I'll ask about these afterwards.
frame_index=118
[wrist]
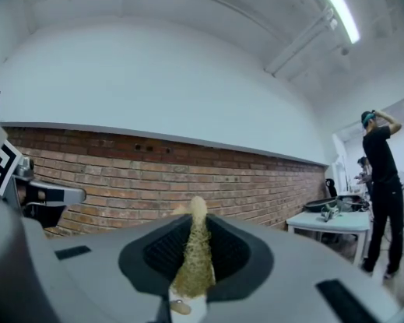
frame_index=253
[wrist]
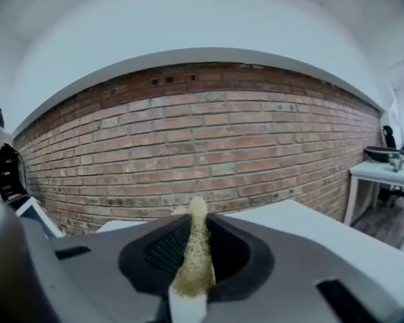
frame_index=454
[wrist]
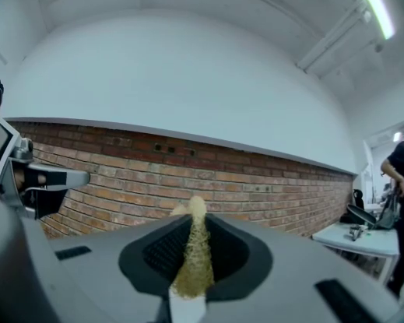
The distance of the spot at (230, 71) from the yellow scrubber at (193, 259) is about 948 mm.
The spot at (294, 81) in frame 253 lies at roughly 525 mm from the camera.
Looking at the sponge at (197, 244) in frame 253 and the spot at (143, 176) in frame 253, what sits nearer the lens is the sponge at (197, 244) in frame 253.
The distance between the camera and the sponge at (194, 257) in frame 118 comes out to 88 mm.
